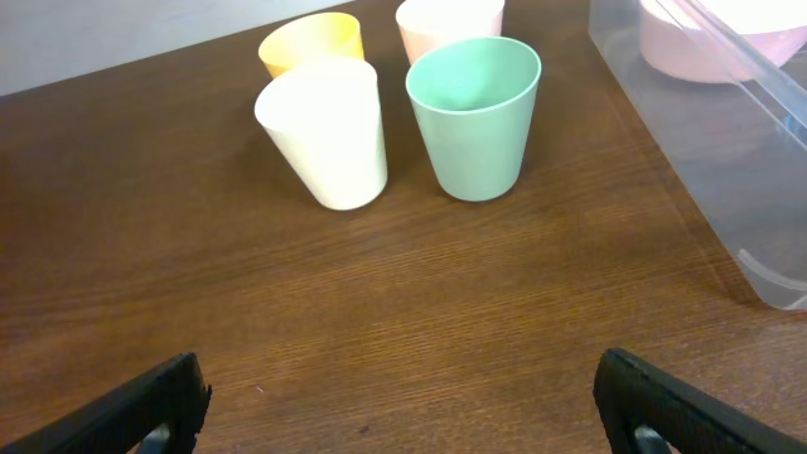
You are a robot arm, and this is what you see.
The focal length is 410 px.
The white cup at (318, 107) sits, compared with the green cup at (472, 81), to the left in the photo.
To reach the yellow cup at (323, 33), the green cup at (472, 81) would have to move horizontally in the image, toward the left.
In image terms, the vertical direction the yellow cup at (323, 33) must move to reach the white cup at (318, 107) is down.
